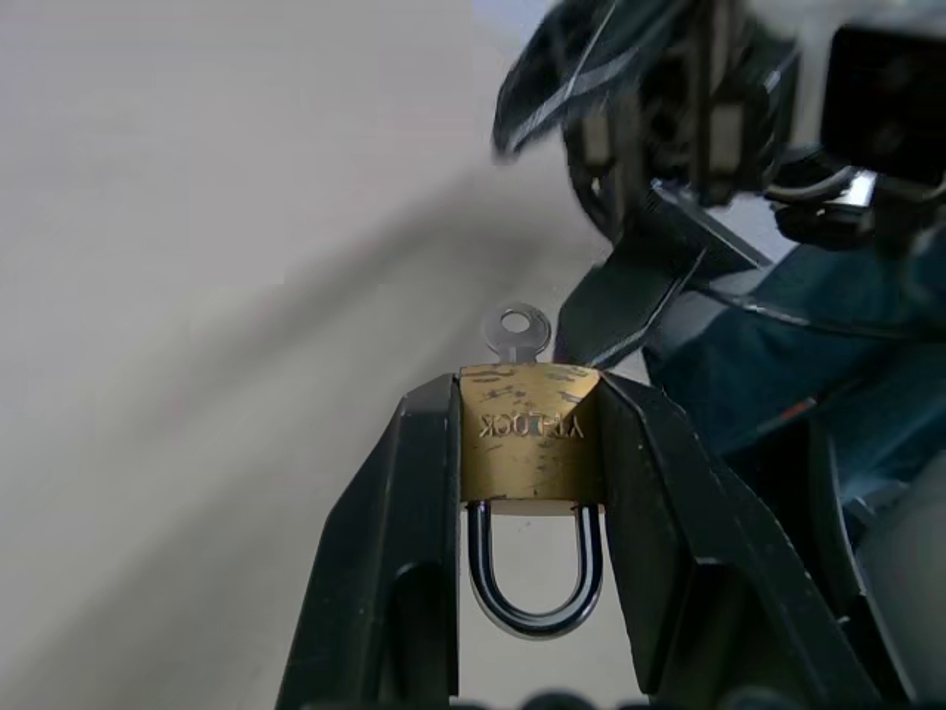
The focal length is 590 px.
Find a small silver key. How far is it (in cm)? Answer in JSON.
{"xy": [518, 330], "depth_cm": 12.2}
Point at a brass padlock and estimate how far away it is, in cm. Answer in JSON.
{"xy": [528, 441], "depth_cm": 8.9}
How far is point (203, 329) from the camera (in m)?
0.235
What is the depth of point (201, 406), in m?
0.215
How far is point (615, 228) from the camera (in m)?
0.197
